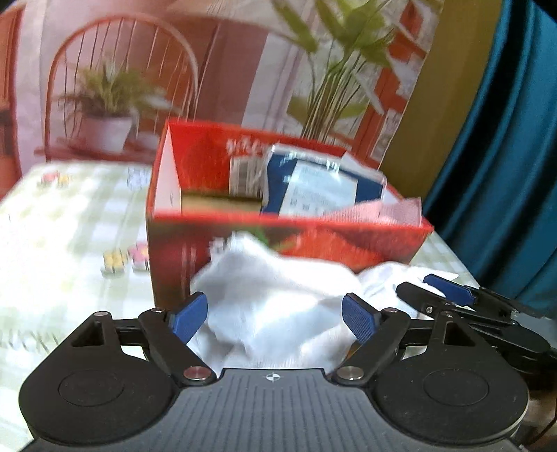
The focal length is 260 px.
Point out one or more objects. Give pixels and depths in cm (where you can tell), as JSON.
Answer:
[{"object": "pink knitted cloth", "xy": [386, 212], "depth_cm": 33.6}, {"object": "crumpled white cloth", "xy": [274, 298], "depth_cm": 14.2}, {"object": "red cardboard box", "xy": [288, 239], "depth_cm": 21.1}, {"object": "teal curtain", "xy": [504, 156]}]

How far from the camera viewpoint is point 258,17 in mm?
398

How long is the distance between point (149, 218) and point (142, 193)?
0.271m

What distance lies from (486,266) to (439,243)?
0.482 feet

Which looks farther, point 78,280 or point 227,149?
point 227,149

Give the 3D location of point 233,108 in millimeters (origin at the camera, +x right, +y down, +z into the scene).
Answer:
(-91, -281, 531)

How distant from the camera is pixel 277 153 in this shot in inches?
14.42

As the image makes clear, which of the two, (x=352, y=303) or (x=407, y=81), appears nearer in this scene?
(x=352, y=303)

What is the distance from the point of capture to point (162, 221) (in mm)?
165

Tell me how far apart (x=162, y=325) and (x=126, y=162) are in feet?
2.011

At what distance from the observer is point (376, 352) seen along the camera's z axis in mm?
68

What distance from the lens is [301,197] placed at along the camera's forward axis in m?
0.334

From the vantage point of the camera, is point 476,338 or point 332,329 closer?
point 476,338

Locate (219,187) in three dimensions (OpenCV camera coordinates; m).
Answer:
(-0.087, -0.074, 0.408)

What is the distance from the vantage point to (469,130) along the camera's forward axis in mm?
595

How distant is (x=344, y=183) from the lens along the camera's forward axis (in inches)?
13.68

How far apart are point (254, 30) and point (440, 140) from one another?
0.634m

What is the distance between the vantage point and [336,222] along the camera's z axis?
0.218 metres
